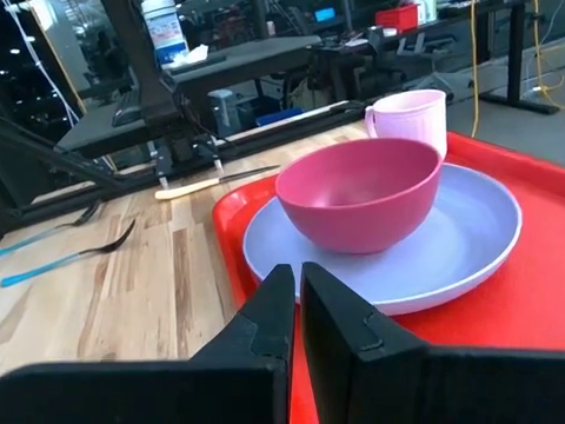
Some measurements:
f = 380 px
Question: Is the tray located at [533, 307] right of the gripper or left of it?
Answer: Right

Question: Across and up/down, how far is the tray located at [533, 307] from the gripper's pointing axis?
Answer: 18.8cm right, then 10.4cm down

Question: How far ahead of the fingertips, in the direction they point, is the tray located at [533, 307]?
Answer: Roughly 13.6cm

